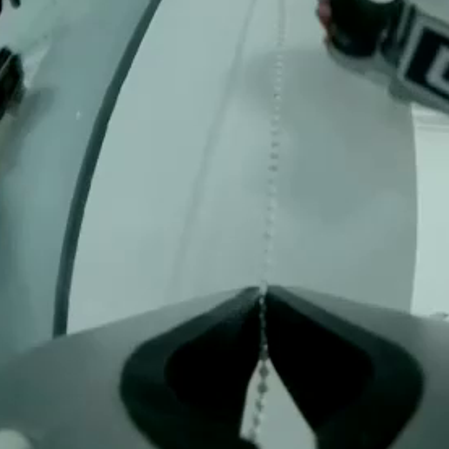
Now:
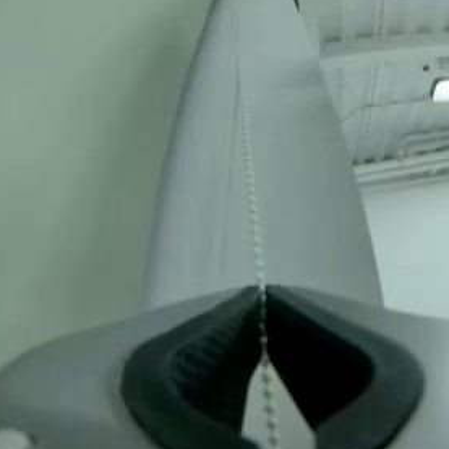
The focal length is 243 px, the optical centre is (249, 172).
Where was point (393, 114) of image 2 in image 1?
hidden
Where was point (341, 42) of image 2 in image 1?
out of view
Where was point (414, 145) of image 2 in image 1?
out of view
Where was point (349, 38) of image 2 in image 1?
out of view
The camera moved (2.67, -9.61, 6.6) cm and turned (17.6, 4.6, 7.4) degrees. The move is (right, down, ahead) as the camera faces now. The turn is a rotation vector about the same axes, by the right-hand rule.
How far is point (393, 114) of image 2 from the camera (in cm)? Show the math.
Match in image 1: hidden, so can't triangulate
Depth by eye ~ 193.1 cm
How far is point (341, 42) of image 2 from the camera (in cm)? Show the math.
Match in image 1: out of view, so can't triangulate
Depth by eye ~ 142.7 cm
